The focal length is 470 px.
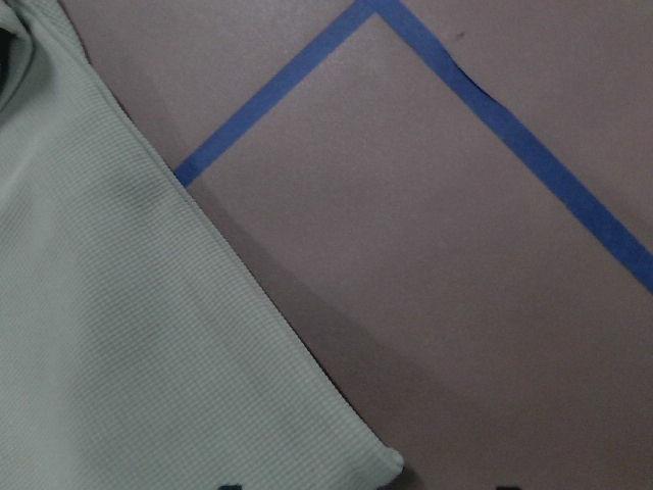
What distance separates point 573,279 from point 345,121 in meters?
0.107

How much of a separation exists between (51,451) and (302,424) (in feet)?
0.365

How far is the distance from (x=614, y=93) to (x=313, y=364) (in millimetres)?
152

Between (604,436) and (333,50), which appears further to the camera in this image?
(333,50)

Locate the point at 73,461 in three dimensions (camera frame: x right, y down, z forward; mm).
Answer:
(-105, 90, 194)

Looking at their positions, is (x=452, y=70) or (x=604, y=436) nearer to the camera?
(x=604, y=436)

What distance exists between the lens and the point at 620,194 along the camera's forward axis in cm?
17.1

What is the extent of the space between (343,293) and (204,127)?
97 mm

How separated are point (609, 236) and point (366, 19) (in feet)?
0.421

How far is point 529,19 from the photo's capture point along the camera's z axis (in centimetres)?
18.4

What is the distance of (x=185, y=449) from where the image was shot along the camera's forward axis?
18.8 cm

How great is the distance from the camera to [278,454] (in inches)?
7.09

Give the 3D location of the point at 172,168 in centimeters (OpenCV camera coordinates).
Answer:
(-7.0, -3.4, 21.3)

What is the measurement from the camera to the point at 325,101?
0.654 ft

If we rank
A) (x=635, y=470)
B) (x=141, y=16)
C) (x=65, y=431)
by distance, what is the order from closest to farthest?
(x=635, y=470)
(x=65, y=431)
(x=141, y=16)

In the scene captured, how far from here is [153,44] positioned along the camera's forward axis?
222mm

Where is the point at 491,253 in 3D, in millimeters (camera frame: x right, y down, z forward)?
(62, 4, 179)

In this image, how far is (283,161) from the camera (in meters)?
0.201

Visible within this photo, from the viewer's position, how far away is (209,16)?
216 mm

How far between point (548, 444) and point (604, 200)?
90 millimetres

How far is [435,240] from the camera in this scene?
0.603 feet

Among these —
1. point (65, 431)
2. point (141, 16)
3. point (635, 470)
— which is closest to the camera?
point (635, 470)
